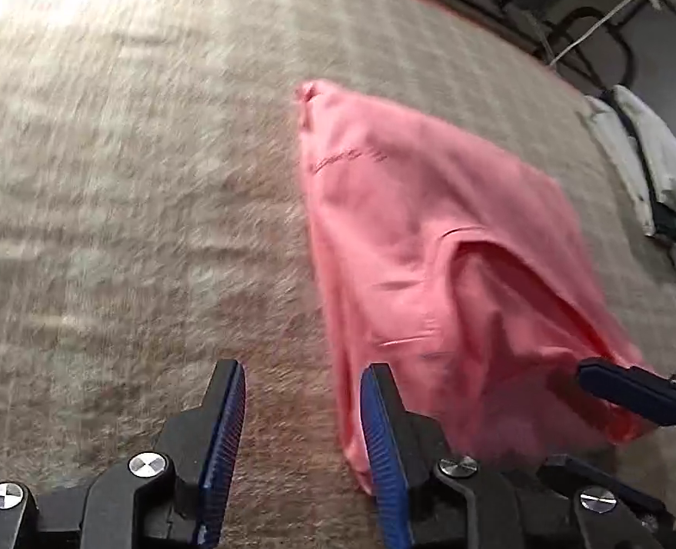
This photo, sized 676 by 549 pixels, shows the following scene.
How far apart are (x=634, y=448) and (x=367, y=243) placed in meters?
0.252

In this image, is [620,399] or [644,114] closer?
[620,399]

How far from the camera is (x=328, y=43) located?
313 mm

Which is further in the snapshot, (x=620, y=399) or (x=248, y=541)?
(x=620, y=399)

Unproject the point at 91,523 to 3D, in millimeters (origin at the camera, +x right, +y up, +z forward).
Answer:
(-38, -40, 61)

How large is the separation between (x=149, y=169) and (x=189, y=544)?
172mm

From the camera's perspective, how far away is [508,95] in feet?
1.427

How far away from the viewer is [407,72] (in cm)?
34.9

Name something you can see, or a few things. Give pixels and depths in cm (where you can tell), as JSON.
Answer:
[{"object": "plaid tabletop", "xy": [6, 171], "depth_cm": 16.4}, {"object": "pink garment", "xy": [437, 263]}]

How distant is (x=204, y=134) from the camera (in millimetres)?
221

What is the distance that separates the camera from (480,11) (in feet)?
3.007

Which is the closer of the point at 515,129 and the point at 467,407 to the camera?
the point at 467,407

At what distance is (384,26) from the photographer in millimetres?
375

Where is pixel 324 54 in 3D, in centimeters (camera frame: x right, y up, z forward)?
(-0.7, 14.9, 30.3)

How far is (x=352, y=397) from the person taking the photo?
18.4 centimetres

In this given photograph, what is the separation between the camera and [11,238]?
155 millimetres

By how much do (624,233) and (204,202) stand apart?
0.414m

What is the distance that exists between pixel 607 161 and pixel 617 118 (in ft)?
0.184
